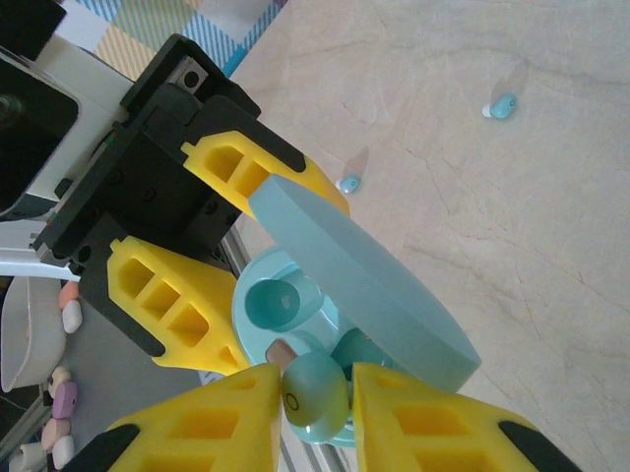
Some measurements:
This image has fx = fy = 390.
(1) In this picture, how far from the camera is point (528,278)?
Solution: around 299 millimeters
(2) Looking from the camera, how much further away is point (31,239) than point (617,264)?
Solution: around 102 millimeters
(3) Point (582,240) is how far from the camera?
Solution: around 283 millimeters
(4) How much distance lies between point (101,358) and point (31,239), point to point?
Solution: around 371 millimeters
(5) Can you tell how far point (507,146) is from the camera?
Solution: around 330 millimeters
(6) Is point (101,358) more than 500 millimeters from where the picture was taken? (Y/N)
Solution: Y
